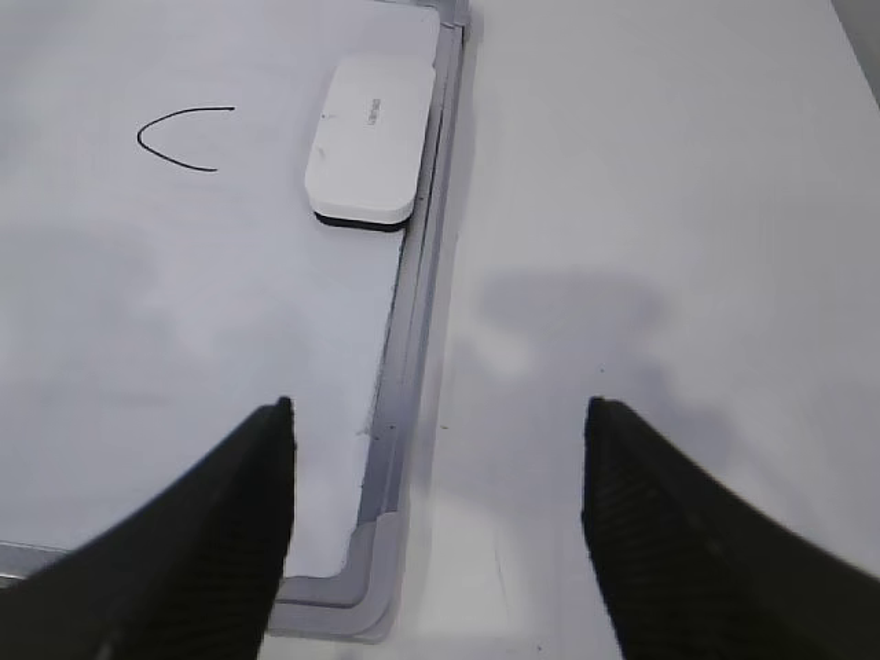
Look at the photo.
How far should the jaws open to grab the eraser (metres)? About 0.061 m.
Distance from camera: which is greater, the blackboard or the eraser? The eraser.
